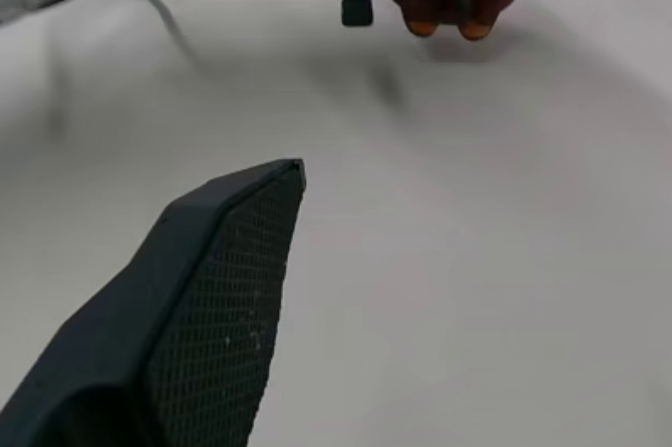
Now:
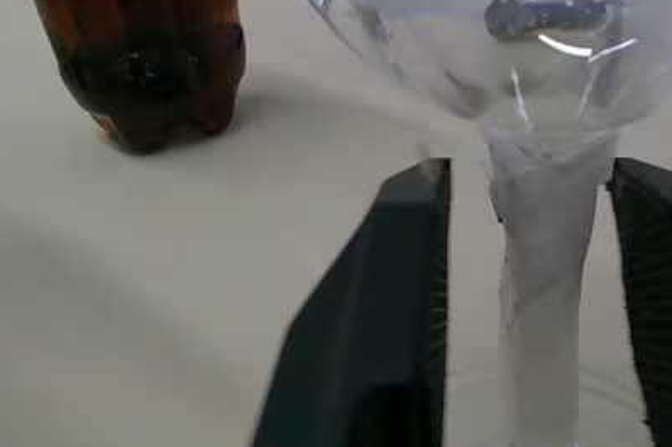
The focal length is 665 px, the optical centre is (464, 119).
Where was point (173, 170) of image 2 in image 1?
hidden
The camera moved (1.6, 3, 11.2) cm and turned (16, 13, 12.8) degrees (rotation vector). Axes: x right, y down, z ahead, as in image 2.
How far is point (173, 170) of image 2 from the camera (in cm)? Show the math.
Match in image 1: hidden, so can't triangulate
Depth: about 27.5 cm
